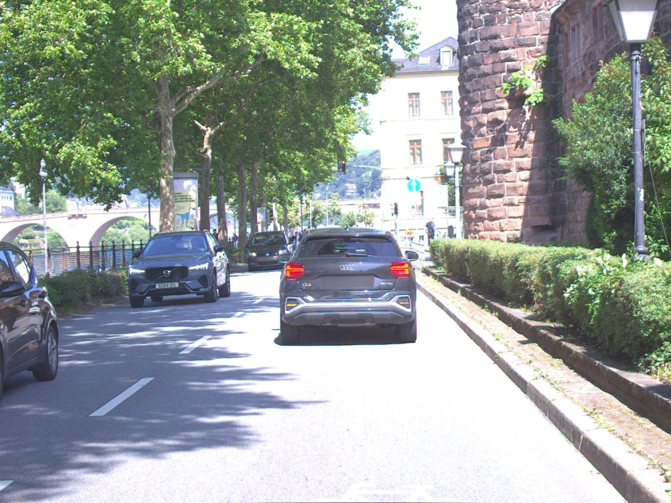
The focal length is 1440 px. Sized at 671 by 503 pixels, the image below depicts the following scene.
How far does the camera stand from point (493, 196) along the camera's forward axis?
5234 cm

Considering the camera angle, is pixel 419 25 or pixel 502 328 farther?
pixel 419 25

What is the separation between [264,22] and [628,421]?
39.6 m

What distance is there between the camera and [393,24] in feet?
183

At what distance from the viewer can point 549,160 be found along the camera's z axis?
1991 inches

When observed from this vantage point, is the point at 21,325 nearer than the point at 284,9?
Yes

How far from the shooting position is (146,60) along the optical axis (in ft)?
191

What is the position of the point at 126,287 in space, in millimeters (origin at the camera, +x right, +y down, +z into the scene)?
(-5190, 888, 35760)

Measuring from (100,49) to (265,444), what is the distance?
39.8 metres

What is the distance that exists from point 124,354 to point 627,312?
7921 millimetres

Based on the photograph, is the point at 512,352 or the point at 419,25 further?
the point at 419,25

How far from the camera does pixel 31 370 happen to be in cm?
1367

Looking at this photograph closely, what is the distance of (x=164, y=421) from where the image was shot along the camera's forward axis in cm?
1141

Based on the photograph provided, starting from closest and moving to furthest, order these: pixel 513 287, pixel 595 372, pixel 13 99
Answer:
pixel 595 372, pixel 513 287, pixel 13 99

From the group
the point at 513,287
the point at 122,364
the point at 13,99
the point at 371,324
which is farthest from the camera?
the point at 13,99

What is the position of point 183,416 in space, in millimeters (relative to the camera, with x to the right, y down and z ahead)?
(-1227, 1324, 11661)

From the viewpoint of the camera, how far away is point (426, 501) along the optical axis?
8028 millimetres

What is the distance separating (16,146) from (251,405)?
40.0 m

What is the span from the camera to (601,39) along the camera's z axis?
147ft

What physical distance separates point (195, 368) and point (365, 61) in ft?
130

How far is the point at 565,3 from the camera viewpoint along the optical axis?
50.1 m

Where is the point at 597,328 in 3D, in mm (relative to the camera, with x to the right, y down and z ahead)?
(2524, 738, 13810)

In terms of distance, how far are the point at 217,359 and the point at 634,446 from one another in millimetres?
8565
